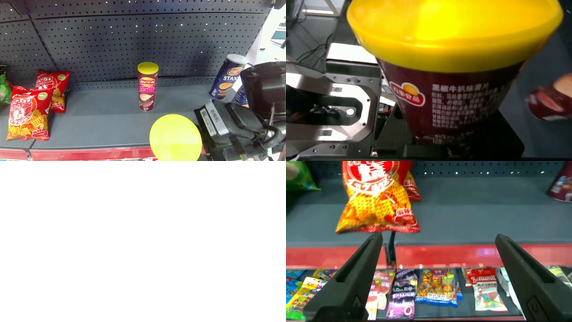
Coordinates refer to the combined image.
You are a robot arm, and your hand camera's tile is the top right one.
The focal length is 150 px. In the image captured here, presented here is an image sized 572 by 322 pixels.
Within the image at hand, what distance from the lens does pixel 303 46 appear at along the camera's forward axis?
1.300 metres

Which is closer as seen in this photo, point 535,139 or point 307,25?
point 535,139

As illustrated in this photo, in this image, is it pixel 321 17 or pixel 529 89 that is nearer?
pixel 529 89

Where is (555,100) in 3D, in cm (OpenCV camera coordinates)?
(19.2, 3.1, 22.3)

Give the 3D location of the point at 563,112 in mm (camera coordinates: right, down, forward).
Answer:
(196, 47, 215)

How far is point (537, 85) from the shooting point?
299 millimetres

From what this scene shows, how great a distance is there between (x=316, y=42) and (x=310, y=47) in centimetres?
6.7

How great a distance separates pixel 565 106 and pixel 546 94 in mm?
33

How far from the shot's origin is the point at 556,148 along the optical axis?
25.8cm

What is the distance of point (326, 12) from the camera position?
1459mm

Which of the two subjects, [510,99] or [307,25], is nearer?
[510,99]

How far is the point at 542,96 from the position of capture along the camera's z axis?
24.5 centimetres

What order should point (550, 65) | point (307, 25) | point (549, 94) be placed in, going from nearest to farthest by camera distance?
point (549, 94) < point (550, 65) < point (307, 25)

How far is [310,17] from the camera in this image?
1.442m

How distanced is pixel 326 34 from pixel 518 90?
5.323 ft

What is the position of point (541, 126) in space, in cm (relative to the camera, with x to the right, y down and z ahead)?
(20.5, 8.5, 26.8)

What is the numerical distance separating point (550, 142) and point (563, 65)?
177 millimetres

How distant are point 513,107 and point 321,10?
186.8 centimetres

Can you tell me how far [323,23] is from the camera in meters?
1.414

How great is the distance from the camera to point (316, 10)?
1.473 meters

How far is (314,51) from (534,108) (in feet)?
5.222

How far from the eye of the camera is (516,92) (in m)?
0.287

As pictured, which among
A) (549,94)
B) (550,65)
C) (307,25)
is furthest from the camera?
(307,25)
